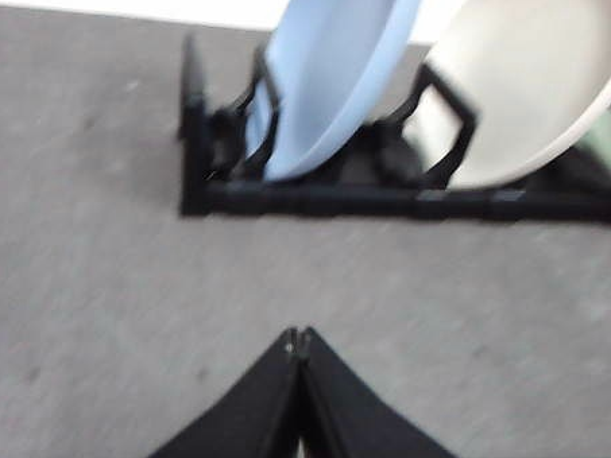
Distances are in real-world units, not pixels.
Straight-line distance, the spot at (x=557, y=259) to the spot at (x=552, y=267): 0.013 m.
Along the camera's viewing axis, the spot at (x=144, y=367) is 0.282 m out.
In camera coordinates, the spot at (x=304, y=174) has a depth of 0.399 m.
